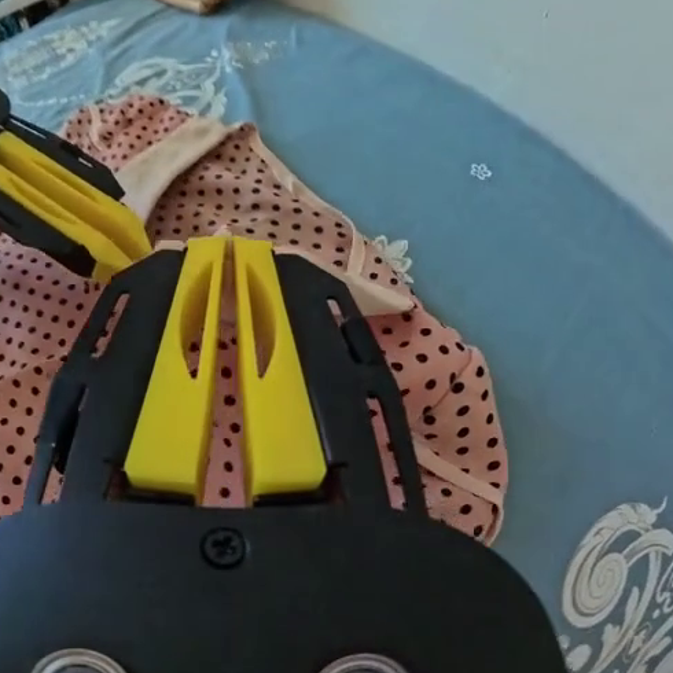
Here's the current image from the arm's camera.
Which sits in front relative to the camera, the surface at 62,339 or the surface at 294,15? Tell me briefly.
The surface at 62,339, it seems.
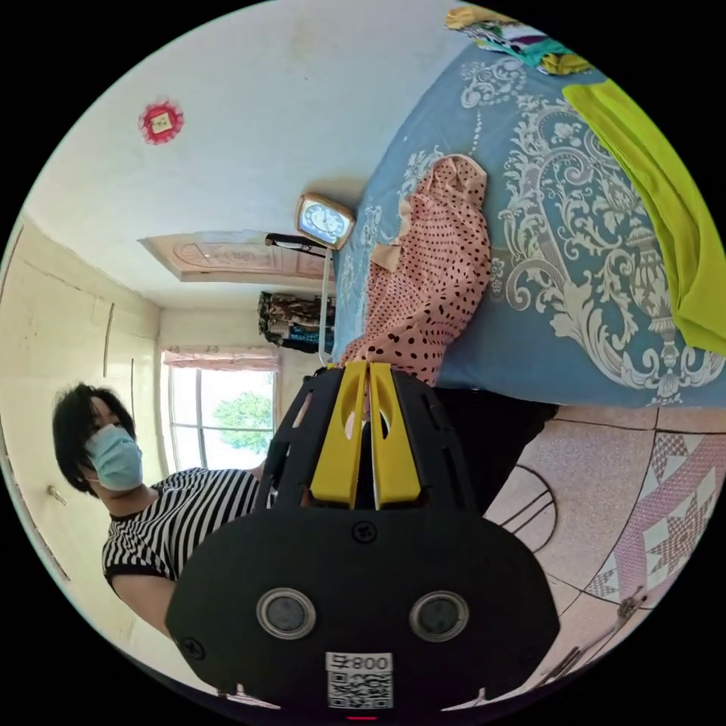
Which sits in front relative to the camera, the surface at 376,214 or the surface at 198,410? Tell me briefly.
The surface at 376,214, it seems.
